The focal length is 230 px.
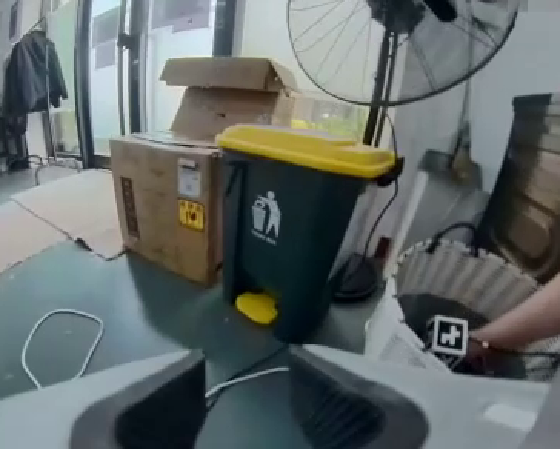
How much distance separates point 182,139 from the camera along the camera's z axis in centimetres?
76.9

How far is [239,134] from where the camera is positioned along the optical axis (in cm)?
47.6

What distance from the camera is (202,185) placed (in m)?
0.61

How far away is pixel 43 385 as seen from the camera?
0.30m

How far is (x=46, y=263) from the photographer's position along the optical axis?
65.7 cm

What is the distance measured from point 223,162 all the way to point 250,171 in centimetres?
7.5

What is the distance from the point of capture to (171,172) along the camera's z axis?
2.055 ft

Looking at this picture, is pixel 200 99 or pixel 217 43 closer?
pixel 200 99

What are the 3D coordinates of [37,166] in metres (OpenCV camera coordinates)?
(-2.894, -0.763, 1.870)

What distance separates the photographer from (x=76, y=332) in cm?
46.4

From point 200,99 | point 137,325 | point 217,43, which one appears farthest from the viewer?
point 217,43

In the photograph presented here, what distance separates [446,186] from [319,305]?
63.6 cm

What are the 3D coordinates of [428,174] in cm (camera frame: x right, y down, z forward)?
(54.6, -18.3, 79.7)

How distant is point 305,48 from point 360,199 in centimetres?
101.6

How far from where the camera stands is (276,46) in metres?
1.14

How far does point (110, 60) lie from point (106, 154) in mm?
875

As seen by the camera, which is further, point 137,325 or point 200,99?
point 200,99

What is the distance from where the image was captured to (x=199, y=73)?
0.84 metres

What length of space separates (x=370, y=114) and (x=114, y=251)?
1125mm

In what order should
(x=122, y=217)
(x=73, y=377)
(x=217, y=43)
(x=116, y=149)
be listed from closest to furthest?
(x=73, y=377) < (x=116, y=149) < (x=122, y=217) < (x=217, y=43)

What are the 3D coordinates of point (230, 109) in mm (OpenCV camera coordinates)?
(-198, -487, 909)

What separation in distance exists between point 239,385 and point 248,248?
34.9 centimetres

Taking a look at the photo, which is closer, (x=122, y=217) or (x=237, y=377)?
(x=237, y=377)
